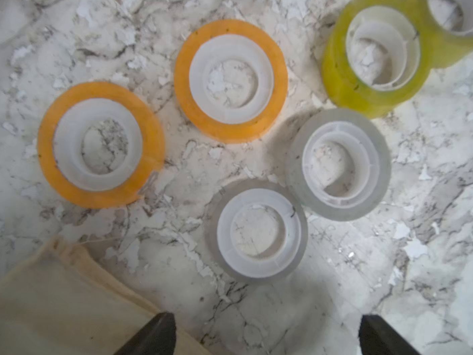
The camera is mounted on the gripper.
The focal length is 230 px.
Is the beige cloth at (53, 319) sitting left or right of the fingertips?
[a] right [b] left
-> b
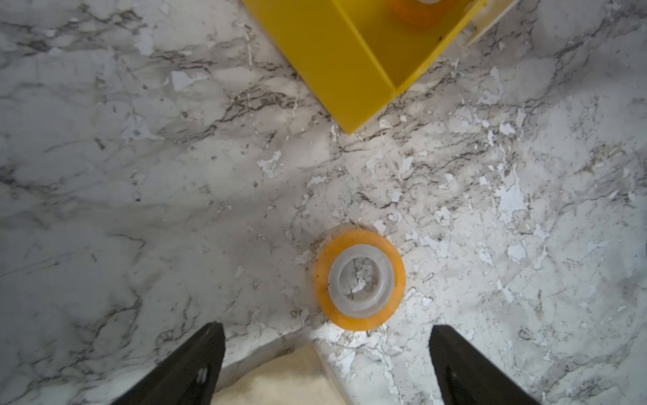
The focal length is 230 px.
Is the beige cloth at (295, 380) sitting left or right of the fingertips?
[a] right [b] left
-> b
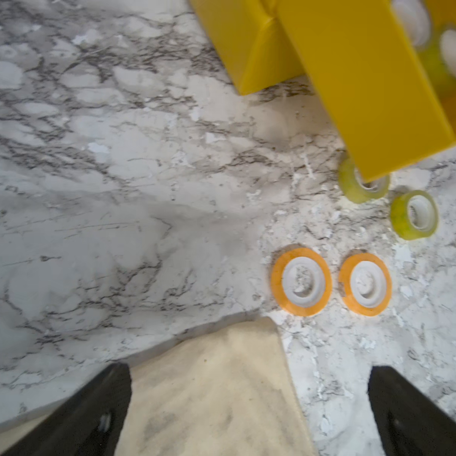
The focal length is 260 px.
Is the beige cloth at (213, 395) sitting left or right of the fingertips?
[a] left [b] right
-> a
